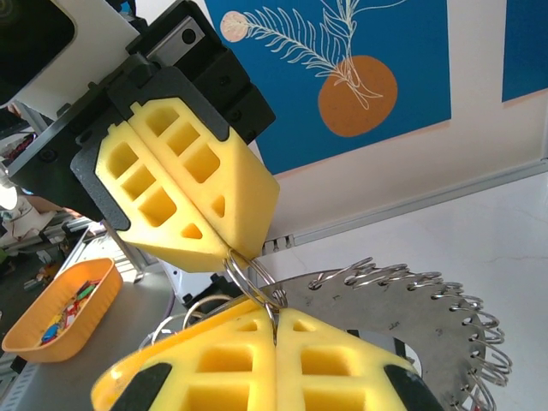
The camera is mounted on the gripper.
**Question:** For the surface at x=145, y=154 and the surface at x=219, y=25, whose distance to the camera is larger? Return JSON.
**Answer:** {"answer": "surface at x=219, y=25"}

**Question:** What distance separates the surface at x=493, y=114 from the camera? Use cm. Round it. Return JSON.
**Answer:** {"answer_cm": 72}

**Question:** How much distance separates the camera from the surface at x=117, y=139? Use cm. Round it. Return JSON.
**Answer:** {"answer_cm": 12}

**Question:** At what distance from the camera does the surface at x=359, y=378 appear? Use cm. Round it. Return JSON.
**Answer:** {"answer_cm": 6}

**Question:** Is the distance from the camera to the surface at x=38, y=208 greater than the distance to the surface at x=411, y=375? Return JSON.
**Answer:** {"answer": true}

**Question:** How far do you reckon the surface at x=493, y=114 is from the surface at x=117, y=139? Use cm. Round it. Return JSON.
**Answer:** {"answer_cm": 83}

